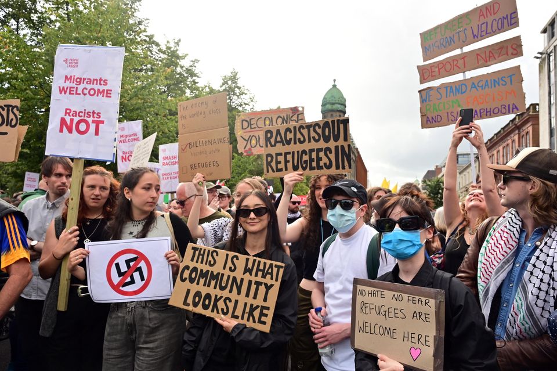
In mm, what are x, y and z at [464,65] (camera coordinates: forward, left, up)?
(4922, -2023, 1300)

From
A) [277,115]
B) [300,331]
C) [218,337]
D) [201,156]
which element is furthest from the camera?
[277,115]

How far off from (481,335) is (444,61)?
12.2 feet

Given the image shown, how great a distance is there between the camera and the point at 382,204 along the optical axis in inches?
122

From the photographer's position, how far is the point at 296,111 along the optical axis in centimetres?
732

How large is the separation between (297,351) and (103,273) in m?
1.71

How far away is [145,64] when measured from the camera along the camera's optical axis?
18.5 meters

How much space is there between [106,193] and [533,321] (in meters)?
3.30

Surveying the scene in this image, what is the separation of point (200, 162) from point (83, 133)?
1603mm

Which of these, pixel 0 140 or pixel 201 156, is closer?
pixel 0 140

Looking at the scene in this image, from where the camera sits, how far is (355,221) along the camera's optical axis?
3426 millimetres

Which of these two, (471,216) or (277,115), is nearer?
(471,216)

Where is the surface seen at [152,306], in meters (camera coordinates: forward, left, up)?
(3.34, 0.93, -0.89)

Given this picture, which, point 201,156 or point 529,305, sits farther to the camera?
point 201,156

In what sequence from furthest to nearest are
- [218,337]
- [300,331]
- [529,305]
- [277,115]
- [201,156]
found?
[277,115] > [201,156] > [300,331] > [218,337] > [529,305]

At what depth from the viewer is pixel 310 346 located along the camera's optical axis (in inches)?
149

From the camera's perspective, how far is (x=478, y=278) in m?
2.98

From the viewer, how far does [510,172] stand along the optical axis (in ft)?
9.26

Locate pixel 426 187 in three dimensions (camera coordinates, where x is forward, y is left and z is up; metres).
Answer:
(72.62, -23.80, -0.28)

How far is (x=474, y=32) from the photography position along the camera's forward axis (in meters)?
4.89

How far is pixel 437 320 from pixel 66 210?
123 inches

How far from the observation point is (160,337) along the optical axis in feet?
10.7

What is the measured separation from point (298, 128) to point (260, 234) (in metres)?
1.51
